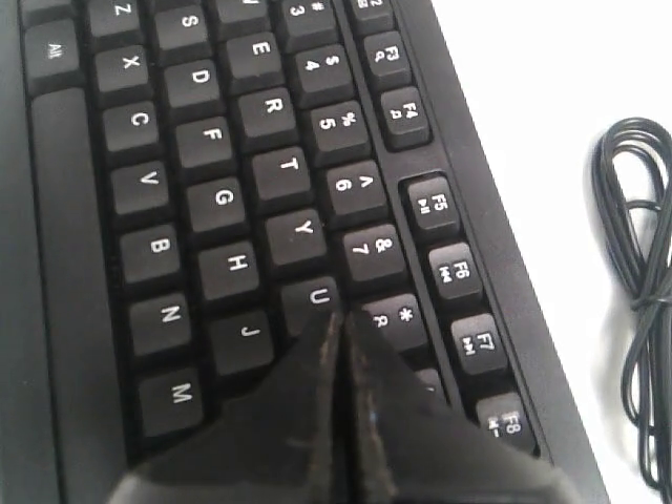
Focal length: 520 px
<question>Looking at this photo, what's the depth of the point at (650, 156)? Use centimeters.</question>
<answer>about 16.6 cm</answer>
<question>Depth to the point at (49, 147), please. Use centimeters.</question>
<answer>about 14.5 cm</answer>
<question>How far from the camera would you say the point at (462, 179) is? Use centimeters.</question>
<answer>about 14.2 cm</answer>
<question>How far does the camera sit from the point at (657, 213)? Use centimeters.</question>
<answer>about 15.9 cm</answer>
